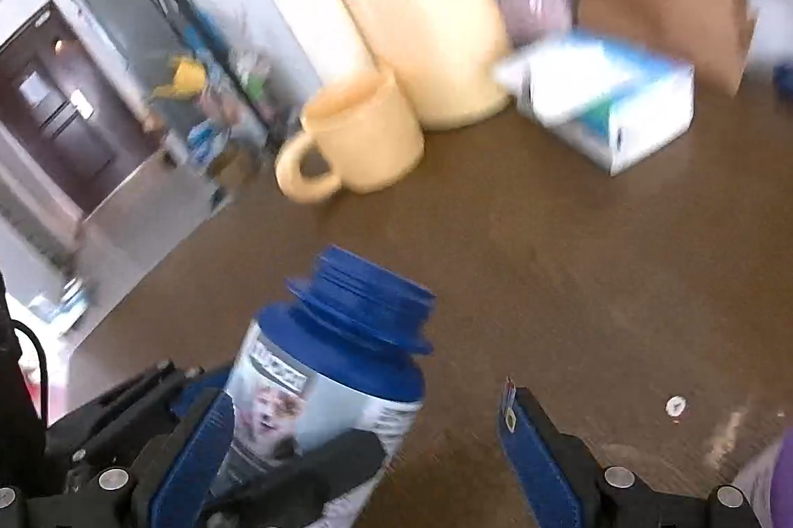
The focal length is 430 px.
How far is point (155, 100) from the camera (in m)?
2.227
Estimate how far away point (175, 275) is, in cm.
43.5
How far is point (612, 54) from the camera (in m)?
0.257
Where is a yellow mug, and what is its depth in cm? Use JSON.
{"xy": [363, 127], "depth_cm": 33.8}
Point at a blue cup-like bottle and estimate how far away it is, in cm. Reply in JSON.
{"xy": [324, 364], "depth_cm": 11.9}
